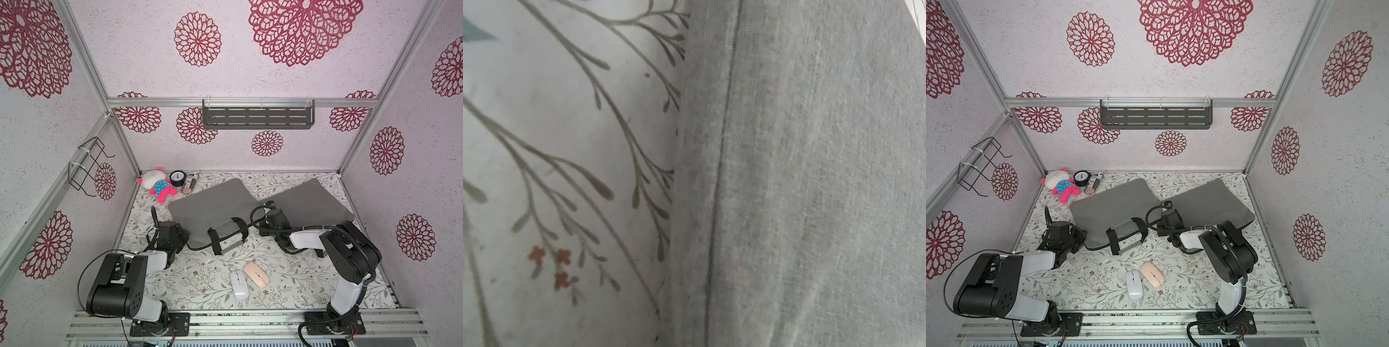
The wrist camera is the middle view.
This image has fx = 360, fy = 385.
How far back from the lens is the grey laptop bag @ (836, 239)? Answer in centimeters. Estimated at 12.3 cm.
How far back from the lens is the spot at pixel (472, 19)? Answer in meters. That's 0.092 m.
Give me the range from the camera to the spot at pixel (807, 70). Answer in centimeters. Estimated at 12.7 cm.
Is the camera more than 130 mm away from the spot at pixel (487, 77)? No.
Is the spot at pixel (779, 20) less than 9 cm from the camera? No.
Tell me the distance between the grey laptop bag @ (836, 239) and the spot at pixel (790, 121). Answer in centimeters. They're about 4.3 cm apart.
